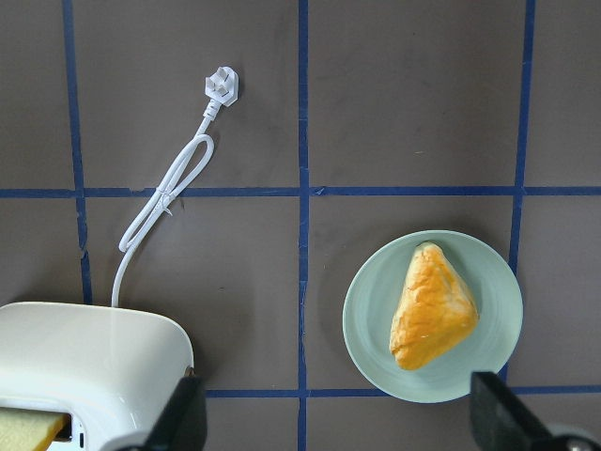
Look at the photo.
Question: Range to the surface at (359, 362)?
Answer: Approximately 471 millimeters.

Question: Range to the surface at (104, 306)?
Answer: Approximately 485 millimeters.

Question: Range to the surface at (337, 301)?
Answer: Approximately 486 millimeters.

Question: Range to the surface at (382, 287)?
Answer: Approximately 472 millimeters.

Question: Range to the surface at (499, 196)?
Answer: Approximately 469 millimeters.

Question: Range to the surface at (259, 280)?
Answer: Approximately 482 millimeters.

